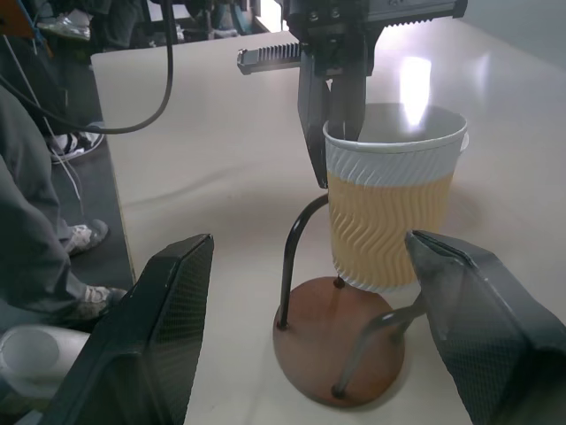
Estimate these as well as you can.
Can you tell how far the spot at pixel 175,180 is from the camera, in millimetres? 404 mm
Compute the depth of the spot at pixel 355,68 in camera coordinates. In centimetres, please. 18.1 cm
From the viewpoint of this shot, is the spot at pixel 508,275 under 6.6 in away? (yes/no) yes
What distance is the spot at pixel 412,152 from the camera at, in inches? 6.0 in
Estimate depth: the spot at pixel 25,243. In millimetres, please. 782 mm
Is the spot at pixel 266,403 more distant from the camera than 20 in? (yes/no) no
